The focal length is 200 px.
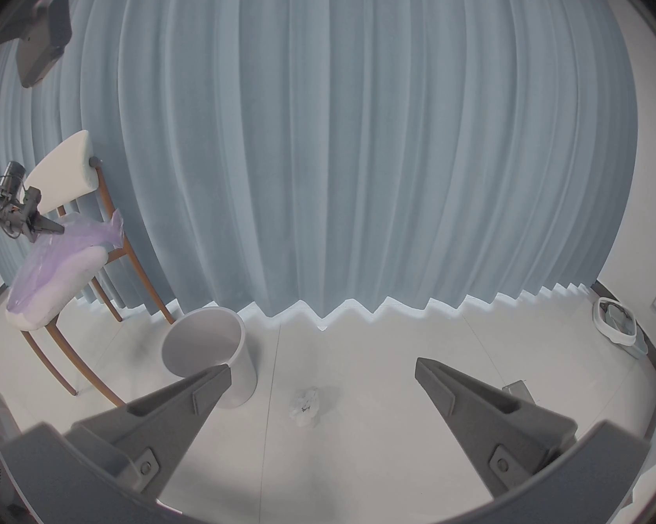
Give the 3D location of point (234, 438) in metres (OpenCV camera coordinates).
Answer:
(-0.249, 0.470, 0.397)

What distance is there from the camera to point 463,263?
0.677 m

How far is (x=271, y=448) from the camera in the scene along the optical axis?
38.6cm

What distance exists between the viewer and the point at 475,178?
509 mm

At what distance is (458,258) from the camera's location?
2.193 ft

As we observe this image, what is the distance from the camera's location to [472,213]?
57.2 cm

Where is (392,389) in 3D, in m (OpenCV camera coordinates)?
(0.192, 0.372, 0.516)

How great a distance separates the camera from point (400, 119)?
433 millimetres

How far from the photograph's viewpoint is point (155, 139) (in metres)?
0.440

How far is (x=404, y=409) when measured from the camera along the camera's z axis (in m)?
0.463

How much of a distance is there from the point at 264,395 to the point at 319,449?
0.220m

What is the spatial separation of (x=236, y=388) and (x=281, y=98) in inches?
29.94

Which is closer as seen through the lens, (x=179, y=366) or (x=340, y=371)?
(x=179, y=366)

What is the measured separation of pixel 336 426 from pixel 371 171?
27.32 inches

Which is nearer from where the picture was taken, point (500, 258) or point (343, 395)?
point (343, 395)

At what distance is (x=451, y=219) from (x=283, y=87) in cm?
61.9

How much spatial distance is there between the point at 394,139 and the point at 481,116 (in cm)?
28.0

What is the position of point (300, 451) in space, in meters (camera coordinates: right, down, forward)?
(-0.067, 0.472, 0.383)

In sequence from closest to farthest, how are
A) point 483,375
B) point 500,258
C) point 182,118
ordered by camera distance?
point 182,118
point 483,375
point 500,258

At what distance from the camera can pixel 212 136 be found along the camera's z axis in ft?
1.556

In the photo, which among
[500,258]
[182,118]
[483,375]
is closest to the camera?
[182,118]

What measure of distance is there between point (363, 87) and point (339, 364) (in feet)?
2.562
